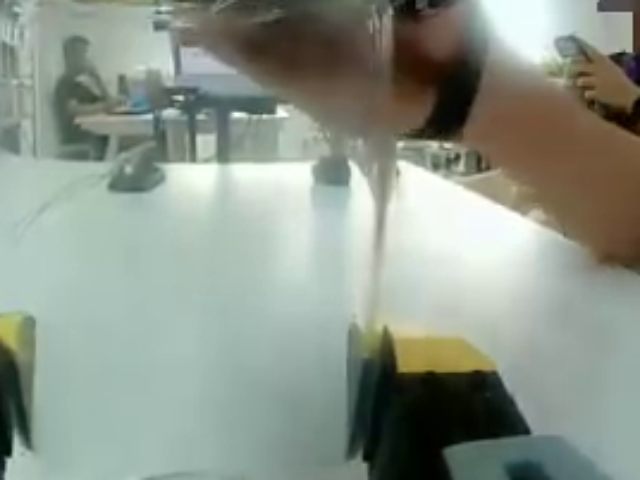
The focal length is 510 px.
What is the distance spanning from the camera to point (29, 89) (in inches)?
2.65

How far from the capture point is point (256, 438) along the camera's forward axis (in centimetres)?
9.2

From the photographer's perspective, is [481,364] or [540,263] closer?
[481,364]

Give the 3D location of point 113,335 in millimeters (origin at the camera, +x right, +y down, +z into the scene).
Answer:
(-34, 18, 81)

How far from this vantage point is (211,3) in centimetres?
6.7

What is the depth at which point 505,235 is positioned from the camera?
1.438 ft

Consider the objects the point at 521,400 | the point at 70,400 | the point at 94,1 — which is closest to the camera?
the point at 94,1

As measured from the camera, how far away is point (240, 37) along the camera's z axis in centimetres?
7.0

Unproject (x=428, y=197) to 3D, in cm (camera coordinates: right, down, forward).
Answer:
(13.1, -4.6, 59.7)

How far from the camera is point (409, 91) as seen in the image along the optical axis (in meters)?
0.221

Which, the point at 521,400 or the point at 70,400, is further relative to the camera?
the point at 521,400

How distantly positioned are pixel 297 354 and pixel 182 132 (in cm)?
4.4

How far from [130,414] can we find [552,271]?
33.2cm

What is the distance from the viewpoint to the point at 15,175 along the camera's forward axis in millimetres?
72

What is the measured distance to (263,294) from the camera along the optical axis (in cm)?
8.4

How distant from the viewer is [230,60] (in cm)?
7.0

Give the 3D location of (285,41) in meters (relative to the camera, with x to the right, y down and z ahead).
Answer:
(-0.005, -0.030, 0.072)

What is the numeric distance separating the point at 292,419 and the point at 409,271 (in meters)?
0.275

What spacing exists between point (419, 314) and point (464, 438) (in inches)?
8.42

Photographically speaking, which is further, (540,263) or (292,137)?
(540,263)

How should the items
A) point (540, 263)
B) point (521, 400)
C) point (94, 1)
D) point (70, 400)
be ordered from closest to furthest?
point (94, 1), point (70, 400), point (521, 400), point (540, 263)

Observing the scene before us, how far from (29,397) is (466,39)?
0.213 metres

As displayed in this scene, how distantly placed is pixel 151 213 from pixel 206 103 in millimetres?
19
